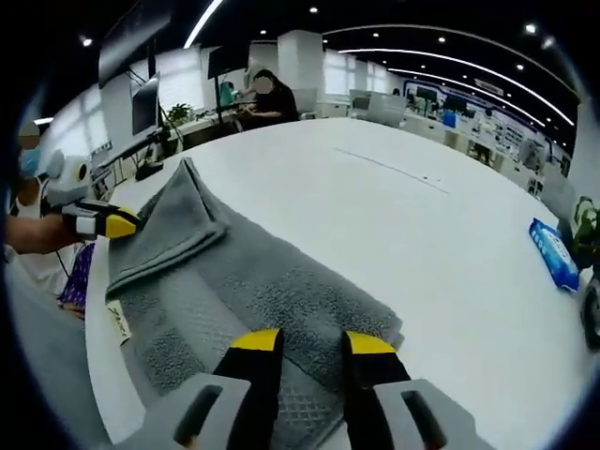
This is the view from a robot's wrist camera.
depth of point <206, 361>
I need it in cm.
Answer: Estimated at 9.4 cm.
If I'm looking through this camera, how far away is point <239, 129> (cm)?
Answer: It's roughly 174.1 cm from the lens.
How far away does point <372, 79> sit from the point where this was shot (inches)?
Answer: Somewhere near 161.5 in.
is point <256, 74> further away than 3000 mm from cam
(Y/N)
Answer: N
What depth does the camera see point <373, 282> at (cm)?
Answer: Close to 16.1 cm.
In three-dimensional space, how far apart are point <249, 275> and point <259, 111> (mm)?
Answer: They're about 2183 mm apart.
